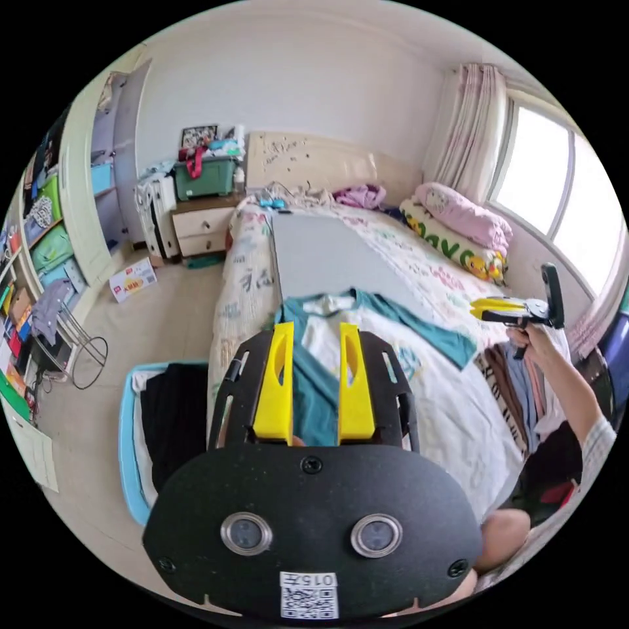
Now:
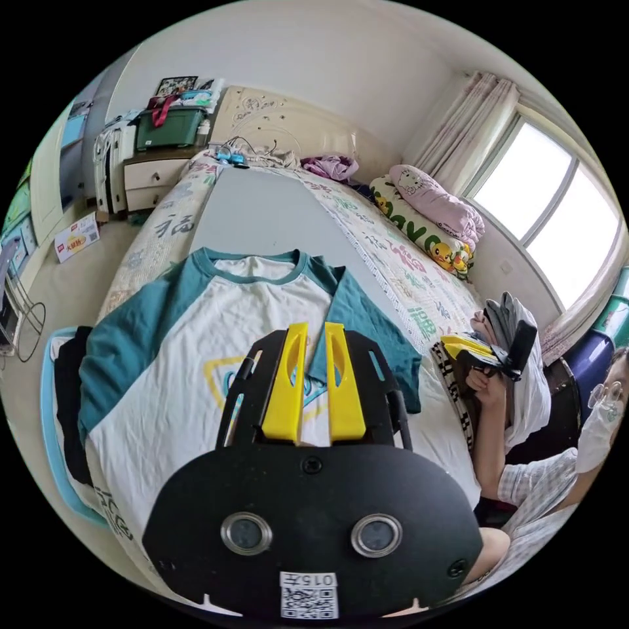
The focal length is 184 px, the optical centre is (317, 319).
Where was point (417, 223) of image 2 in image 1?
[450, 240]
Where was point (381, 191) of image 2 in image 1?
[411, 213]
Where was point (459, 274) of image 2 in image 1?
[496, 281]
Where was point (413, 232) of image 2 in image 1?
[448, 249]
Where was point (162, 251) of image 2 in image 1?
[255, 303]
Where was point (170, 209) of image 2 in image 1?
[244, 263]
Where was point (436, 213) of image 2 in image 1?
[465, 228]
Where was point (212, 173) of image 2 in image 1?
[264, 222]
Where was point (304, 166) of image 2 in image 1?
[337, 200]
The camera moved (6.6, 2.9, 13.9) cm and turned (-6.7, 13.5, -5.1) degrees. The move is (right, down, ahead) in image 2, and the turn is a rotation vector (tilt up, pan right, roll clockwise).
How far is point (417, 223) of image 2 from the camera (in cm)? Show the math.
In image 1: (450, 240)
Lens distortion: too large to triangulate
Estimated depth ≈ 108.3 cm
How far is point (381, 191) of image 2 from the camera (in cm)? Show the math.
In image 1: (411, 213)
Lens distortion: too large to triangulate
Estimated depth ≈ 130.1 cm
